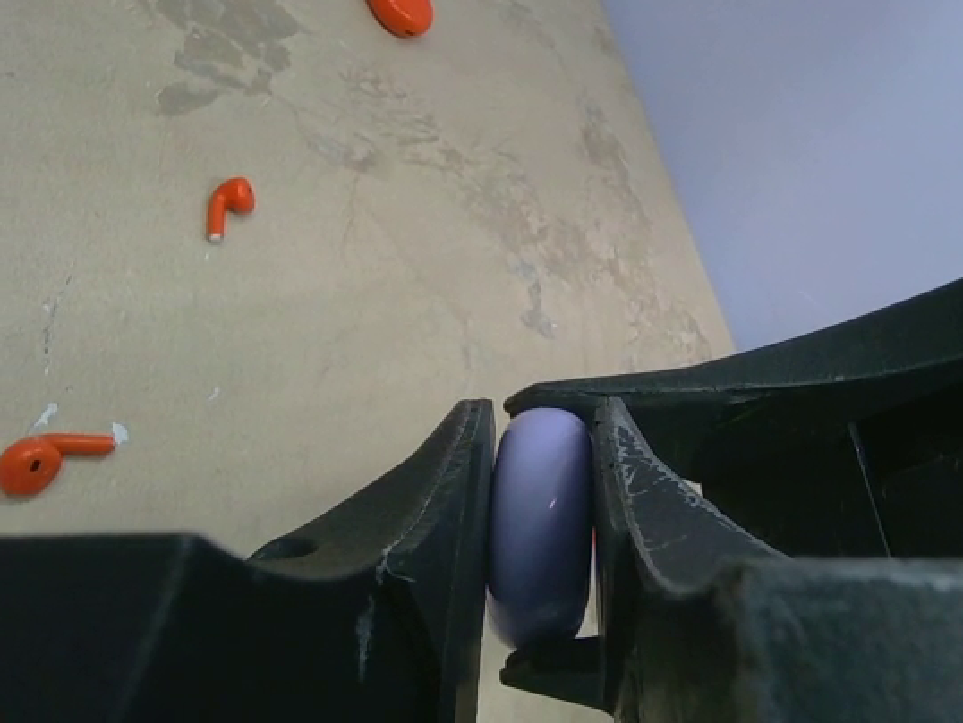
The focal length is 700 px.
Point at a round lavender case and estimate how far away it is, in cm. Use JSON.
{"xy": [541, 482], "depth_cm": 12.0}
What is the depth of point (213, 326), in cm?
27.9
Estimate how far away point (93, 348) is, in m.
0.240
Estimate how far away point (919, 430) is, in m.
0.179
